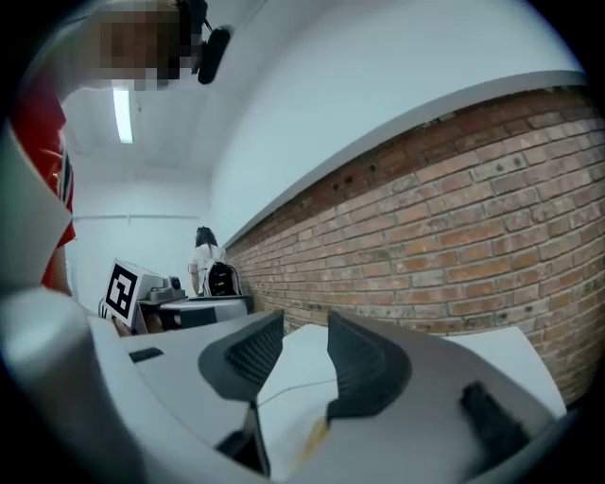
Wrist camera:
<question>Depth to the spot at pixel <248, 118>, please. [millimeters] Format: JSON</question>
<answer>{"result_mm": 1189}</answer>
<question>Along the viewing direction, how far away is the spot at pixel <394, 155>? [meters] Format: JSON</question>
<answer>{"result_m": 0.471}</answer>
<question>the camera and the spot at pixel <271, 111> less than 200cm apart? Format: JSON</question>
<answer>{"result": true}</answer>
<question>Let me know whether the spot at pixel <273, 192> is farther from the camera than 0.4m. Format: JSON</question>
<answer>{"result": true}</answer>
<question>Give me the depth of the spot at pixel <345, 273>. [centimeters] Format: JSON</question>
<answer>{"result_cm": 65.9}</answer>
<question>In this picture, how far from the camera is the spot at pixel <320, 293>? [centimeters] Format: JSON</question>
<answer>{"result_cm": 76.8}</answer>
